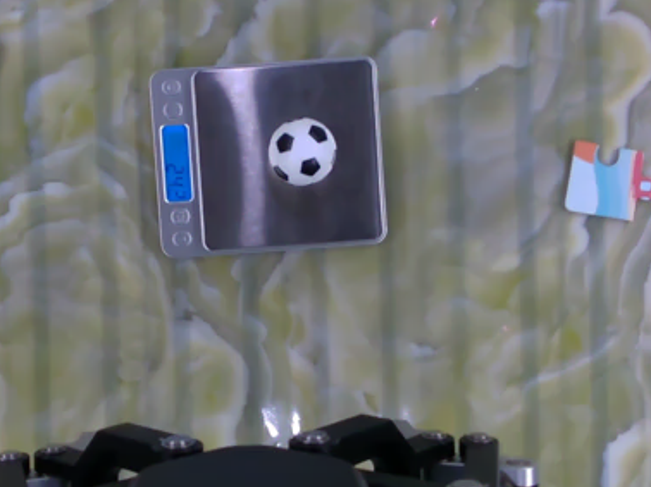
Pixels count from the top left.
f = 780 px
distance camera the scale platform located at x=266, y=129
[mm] The depth is 442 millimetres.
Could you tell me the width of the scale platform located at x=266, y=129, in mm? That'd be about 128 millimetres.
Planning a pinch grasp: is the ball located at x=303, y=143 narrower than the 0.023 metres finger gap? No
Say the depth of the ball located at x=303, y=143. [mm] Maybe 404 millimetres.
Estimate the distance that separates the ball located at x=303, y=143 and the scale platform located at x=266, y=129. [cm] That's roughly 4.4 centimetres.
